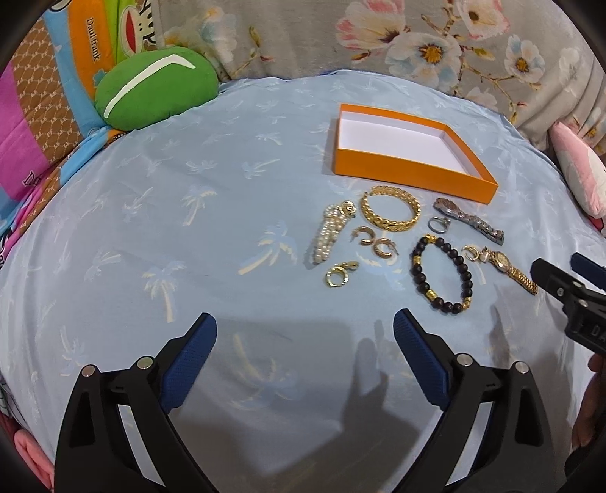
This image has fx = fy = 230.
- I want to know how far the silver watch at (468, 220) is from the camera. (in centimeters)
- 19.8 cm
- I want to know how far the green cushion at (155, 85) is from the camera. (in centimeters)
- 39.1 cm
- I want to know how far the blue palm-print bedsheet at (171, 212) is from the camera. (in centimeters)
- 20.5 cm
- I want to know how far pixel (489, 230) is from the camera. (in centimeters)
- 18.6 cm
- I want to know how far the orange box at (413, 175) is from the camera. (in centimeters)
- 22.5 cm
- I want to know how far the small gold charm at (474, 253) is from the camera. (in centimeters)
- 17.4 cm
